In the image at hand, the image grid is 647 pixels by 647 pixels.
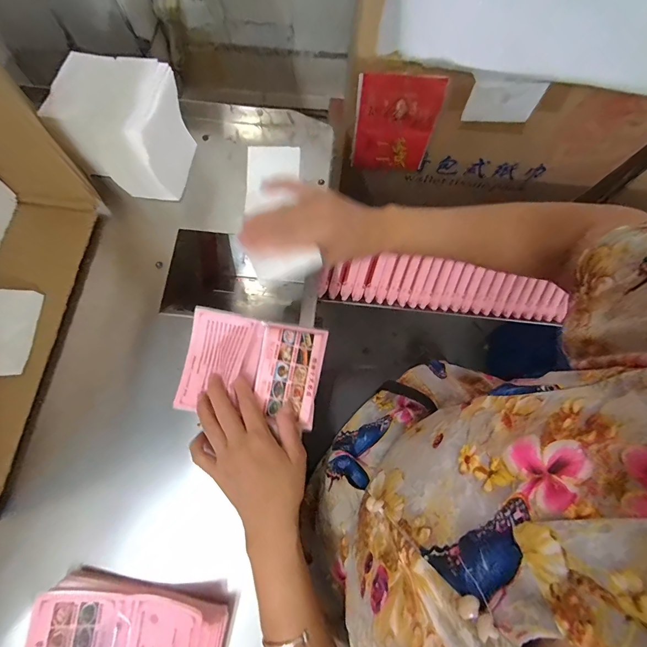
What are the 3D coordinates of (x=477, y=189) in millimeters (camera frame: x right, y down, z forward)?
(319, -277, 715)

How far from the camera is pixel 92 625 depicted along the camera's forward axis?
331 millimetres

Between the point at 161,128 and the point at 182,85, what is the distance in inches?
24.67

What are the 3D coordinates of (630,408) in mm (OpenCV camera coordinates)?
(163, 45, 183)

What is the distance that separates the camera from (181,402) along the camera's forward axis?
1.319 ft

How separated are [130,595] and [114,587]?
0.070 feet

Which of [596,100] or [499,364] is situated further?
[499,364]

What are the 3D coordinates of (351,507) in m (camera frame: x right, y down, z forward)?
(0.030, 0.199, 0.373)

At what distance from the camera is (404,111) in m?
0.528

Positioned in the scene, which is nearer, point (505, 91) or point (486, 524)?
point (486, 524)

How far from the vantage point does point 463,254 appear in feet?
1.249

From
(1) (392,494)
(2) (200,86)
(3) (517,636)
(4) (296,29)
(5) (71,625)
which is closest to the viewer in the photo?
(3) (517,636)

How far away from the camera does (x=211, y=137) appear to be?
50.6 centimetres

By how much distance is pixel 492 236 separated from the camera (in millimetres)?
360

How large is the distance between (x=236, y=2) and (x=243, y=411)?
874 mm

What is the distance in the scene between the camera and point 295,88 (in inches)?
35.18

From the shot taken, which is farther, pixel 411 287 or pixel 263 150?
pixel 411 287

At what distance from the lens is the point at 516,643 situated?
0.158m

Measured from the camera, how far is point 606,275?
27.2 cm

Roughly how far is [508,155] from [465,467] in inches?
23.63

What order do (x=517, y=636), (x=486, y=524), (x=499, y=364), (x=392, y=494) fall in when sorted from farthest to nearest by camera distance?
1. (x=499, y=364)
2. (x=392, y=494)
3. (x=486, y=524)
4. (x=517, y=636)

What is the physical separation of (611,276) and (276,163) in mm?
378

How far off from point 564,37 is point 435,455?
71.2cm
